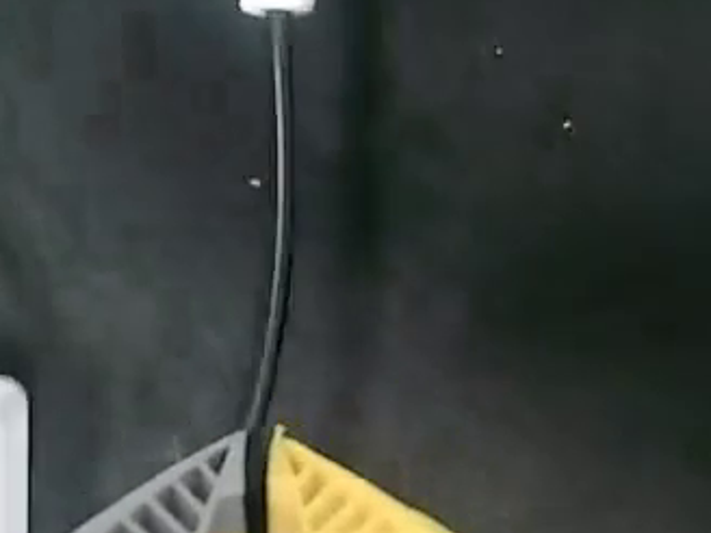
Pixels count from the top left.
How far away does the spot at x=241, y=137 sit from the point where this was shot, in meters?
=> The camera is 0.157 m from the spot at x=241, y=137.
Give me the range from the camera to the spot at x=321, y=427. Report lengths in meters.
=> Depth: 0.161 m.
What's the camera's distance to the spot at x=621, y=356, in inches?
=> That's 6.0 in.
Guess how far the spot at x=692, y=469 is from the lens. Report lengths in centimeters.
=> It's roughly 15.3 cm from the lens.
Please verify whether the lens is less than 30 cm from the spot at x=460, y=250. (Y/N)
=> Y.
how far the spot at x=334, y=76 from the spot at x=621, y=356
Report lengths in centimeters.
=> Roughly 6.1 cm in a straight line.
